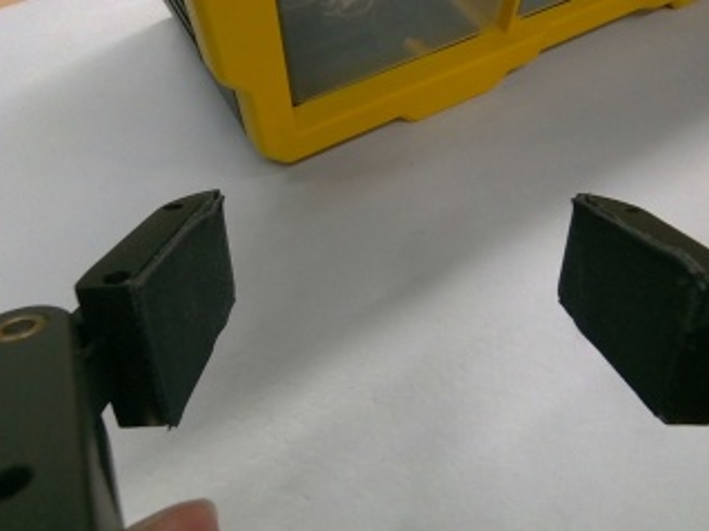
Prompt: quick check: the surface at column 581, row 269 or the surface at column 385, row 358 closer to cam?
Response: The surface at column 581, row 269.

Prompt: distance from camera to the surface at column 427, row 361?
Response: 17.6 cm.

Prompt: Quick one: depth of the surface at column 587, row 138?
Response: 23.1 cm.

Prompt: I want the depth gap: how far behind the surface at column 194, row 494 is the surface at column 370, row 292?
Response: 3.7 cm.

